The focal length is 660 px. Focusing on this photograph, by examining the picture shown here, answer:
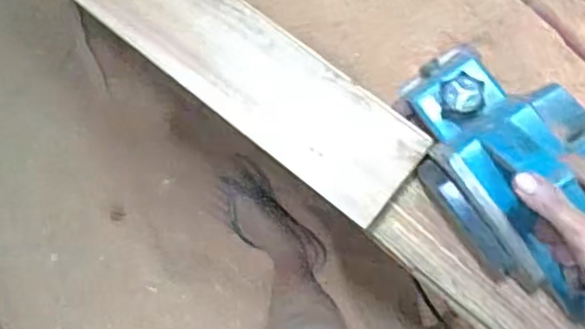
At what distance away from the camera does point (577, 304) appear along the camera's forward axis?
0.642 m

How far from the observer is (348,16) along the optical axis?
693 millimetres

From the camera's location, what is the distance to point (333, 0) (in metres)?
0.692

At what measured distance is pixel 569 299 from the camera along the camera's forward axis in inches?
25.28

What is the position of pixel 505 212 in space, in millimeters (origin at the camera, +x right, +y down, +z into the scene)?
(187, 41, 593)

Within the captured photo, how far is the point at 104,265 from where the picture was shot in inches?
53.93

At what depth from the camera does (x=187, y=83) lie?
0.684m

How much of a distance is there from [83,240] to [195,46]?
2.680ft

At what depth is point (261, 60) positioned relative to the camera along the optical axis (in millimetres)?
675

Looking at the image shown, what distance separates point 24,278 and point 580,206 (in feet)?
3.826

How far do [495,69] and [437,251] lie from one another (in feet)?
0.644

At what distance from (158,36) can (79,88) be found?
732 mm

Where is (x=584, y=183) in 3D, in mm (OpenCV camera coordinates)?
(226, 14, 523)

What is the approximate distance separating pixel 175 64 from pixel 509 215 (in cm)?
35.7

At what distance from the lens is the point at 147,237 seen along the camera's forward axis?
1.367 meters

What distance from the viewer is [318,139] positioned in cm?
65.7

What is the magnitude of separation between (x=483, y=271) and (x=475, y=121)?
0.512 feet

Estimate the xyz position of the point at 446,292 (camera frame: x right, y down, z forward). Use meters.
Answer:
(0.155, 0.128, 0.683)
